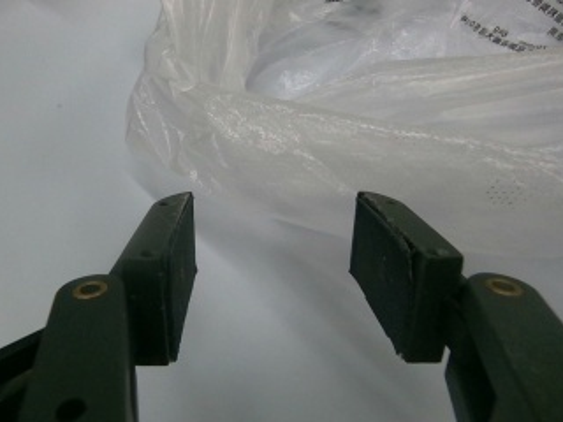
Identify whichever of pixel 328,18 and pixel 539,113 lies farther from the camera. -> pixel 328,18
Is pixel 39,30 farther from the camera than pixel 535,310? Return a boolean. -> true
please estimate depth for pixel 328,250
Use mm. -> around 148 millimeters
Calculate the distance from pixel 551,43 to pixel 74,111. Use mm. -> around 236 millimeters
